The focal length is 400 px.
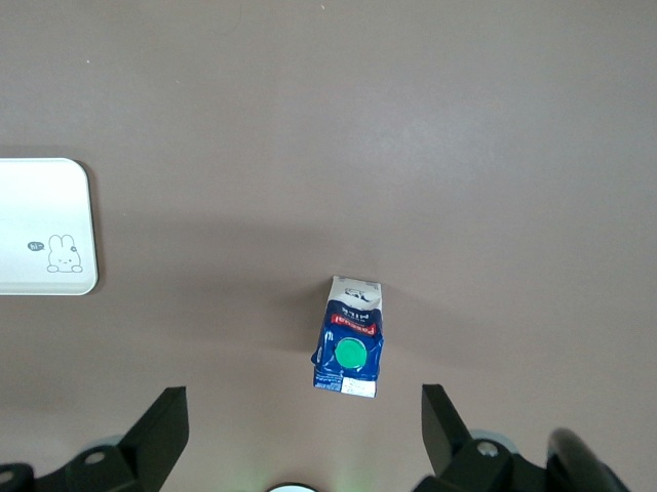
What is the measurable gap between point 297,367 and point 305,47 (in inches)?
19.71

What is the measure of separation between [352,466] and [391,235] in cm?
41.8

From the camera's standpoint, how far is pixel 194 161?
0.611 m

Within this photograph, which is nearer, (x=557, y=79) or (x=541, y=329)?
(x=557, y=79)

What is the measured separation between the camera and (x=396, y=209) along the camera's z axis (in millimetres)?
610

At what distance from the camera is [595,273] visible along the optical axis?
0.611 m

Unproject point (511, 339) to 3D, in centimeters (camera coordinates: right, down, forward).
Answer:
(29.2, 14.9, 63.8)

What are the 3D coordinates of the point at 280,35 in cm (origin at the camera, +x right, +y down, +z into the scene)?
(-7.3, -30.8, 57.1)

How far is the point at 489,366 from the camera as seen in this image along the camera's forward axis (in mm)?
648

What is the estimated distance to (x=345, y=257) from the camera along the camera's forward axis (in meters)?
0.627

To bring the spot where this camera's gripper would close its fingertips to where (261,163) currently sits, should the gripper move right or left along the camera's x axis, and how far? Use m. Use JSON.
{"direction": "left", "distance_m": 0.096}

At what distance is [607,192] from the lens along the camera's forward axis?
1.930 feet

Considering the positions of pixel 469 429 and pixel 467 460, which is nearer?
pixel 467 460

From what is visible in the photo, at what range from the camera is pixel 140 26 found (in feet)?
1.896

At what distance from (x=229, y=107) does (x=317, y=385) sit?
0.418m

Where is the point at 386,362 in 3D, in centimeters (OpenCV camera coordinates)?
(9.2, 19.0, 65.7)

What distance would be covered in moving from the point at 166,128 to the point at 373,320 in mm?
422

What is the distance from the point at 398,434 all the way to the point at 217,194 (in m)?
0.504

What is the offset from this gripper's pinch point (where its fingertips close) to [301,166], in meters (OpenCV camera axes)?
(-0.034, -0.183, 0.440)

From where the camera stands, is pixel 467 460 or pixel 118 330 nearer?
pixel 467 460

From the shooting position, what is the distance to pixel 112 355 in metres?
0.678

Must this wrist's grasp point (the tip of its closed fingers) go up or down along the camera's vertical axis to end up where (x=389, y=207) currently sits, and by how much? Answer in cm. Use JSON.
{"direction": "up", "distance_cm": 12.1}

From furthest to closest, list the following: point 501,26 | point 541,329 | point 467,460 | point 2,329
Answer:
point 2,329
point 541,329
point 501,26
point 467,460

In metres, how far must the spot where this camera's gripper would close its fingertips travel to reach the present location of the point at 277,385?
0.545

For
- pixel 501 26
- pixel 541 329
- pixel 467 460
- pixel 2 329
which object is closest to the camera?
pixel 467 460

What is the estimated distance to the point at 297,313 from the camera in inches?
25.51

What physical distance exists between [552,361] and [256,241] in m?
0.518
